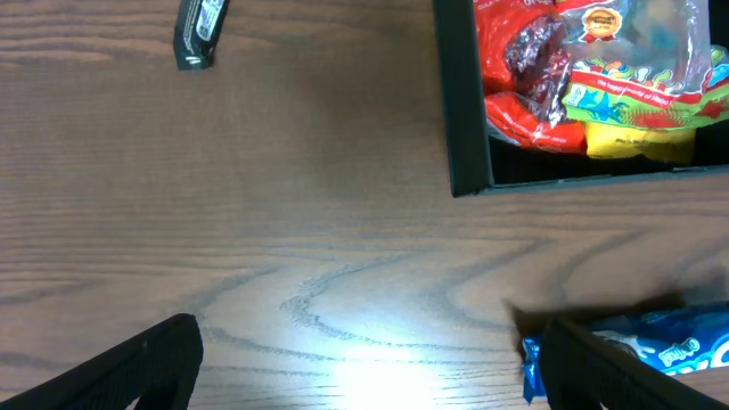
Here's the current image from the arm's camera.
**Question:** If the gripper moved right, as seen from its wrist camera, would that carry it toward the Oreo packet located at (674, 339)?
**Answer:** Yes.

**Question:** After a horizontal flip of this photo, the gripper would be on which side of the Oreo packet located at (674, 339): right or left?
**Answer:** Right.

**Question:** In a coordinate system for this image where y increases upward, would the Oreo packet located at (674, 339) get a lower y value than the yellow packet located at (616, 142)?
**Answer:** Yes.

